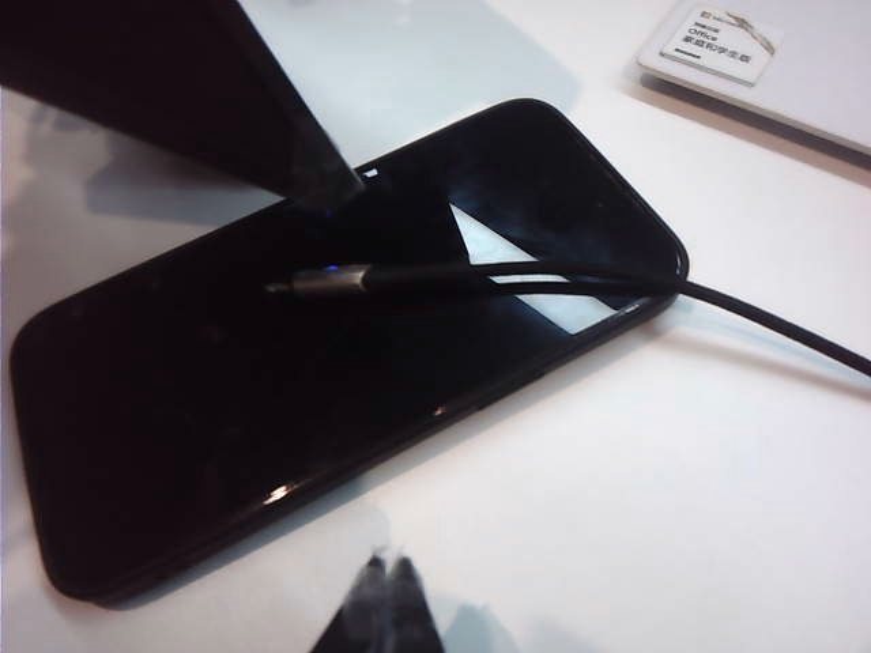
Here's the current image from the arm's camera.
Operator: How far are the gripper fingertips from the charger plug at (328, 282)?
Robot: Distance from the fingertips to the charger plug at (328, 282): 7.6 centimeters.
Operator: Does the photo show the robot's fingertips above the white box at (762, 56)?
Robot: No.
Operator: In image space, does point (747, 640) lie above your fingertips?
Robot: No.
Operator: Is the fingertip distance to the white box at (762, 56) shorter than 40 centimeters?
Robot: yes
